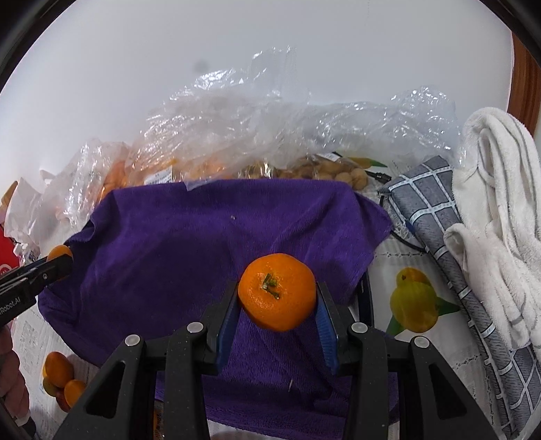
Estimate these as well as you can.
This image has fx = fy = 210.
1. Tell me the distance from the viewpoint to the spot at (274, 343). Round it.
13 cm
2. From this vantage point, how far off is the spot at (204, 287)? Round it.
17 cm
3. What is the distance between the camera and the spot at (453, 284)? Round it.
13 cm
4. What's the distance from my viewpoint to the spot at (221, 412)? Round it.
8 cm
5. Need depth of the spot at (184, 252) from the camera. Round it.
20 cm
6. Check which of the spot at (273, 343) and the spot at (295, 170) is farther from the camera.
the spot at (295, 170)
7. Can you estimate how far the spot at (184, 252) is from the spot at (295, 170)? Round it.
14 cm
